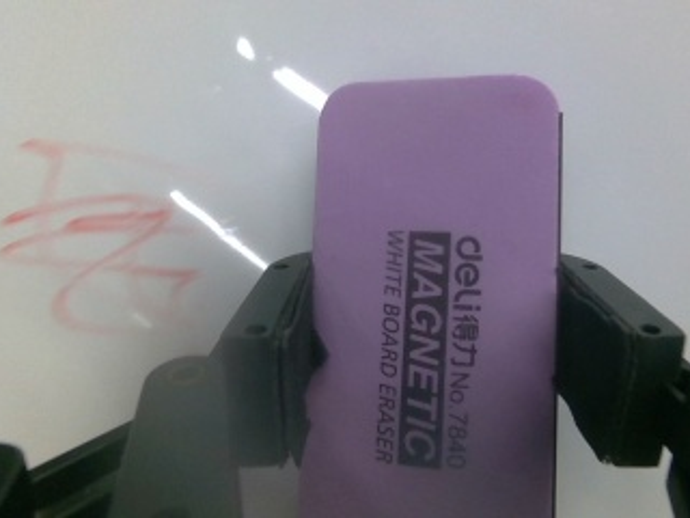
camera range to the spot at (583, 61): 4.9 inches
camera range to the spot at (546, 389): 3.1 inches
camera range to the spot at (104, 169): 5.3 inches
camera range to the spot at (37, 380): 5.2 inches
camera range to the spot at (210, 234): 5.1 inches
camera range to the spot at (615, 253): 4.6 inches
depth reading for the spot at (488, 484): 3.1 inches
